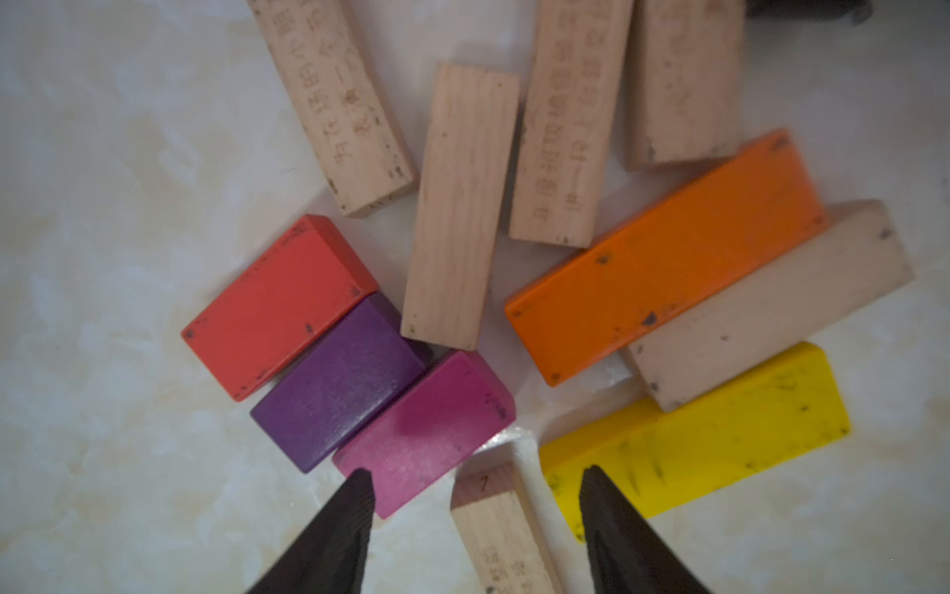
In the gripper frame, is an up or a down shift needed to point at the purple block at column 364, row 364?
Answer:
up
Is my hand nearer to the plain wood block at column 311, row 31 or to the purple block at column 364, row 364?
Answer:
the purple block
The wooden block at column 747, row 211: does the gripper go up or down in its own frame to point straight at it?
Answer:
up
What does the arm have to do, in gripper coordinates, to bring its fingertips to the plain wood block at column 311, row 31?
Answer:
47 mm left, then 109 mm up, then 54 mm forward
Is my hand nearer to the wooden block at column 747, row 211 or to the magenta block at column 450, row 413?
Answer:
the magenta block
